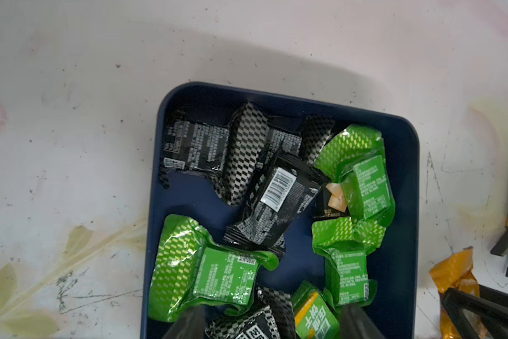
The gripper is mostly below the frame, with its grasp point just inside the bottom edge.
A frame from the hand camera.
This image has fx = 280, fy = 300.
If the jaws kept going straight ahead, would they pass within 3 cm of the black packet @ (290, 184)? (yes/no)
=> yes
